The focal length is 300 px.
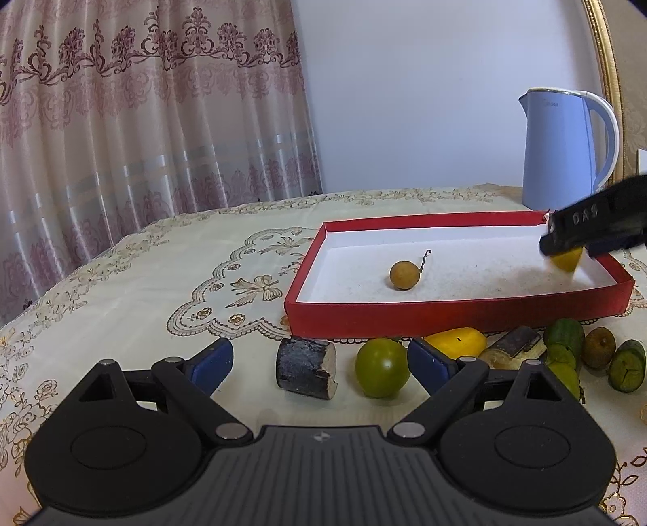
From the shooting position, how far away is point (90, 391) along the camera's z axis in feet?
0.222

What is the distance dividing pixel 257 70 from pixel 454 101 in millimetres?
828

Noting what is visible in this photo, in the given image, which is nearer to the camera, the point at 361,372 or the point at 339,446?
the point at 339,446

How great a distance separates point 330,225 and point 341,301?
13.9 centimetres

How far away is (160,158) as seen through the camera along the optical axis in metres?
0.816

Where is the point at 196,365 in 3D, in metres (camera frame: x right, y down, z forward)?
(-0.046, 0.036, 0.102)

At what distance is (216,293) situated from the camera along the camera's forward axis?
0.323 metres

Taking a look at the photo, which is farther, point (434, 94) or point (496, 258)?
point (434, 94)

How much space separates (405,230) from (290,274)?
0.152m

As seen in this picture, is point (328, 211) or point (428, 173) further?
point (428, 173)

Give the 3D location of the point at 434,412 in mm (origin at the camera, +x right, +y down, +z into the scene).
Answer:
(28, 36, 65)

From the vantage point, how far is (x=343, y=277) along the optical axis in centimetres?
31.5

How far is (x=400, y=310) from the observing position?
202mm

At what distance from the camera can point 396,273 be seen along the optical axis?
0.267 m

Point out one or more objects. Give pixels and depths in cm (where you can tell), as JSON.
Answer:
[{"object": "small brown longan", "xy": [403, 274], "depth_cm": 26.4}, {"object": "blue kettle", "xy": [565, 149], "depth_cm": 35.8}, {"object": "dark wood-like chunk", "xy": [306, 368], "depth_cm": 16.7}, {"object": "brown fruit", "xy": [599, 347]}, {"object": "red tray", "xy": [453, 314], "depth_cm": 19.5}, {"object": "green round fruit", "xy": [383, 368], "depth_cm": 16.3}]

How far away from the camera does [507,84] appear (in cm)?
85.4

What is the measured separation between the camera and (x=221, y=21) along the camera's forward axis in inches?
32.25

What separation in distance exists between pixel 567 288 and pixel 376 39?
1.255 metres
